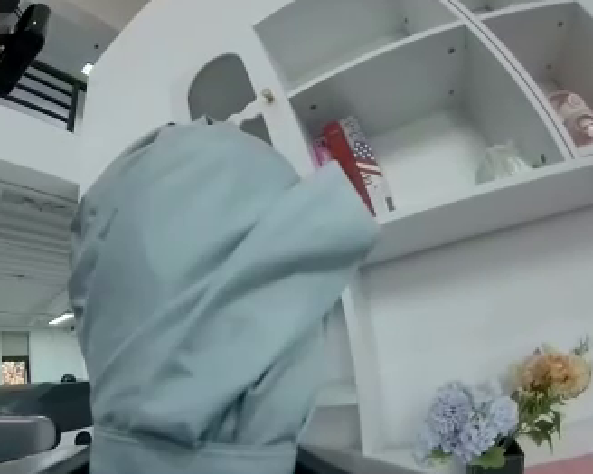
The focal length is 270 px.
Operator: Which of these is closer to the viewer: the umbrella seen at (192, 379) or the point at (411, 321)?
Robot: Closer: the umbrella seen at (192, 379)
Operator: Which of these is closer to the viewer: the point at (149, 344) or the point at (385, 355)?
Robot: Closer: the point at (149, 344)
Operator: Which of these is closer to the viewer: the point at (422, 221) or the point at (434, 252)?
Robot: Closer: the point at (422, 221)
